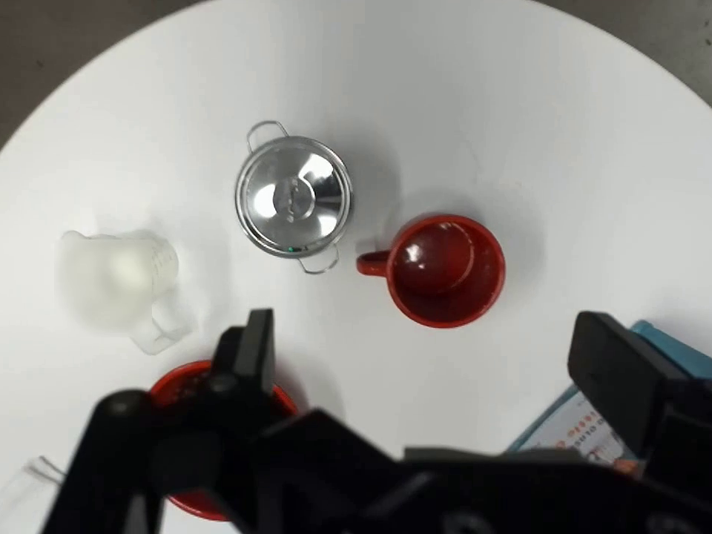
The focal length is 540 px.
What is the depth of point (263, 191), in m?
0.444
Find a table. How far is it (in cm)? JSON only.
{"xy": [510, 111], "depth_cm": 47.1}
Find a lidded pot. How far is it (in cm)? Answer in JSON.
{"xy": [294, 199], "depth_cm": 44.1}
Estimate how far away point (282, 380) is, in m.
0.548
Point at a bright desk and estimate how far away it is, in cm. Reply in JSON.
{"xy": [555, 111], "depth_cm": 46.7}
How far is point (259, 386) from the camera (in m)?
0.118
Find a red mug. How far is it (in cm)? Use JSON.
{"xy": [445, 271], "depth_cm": 50.0}
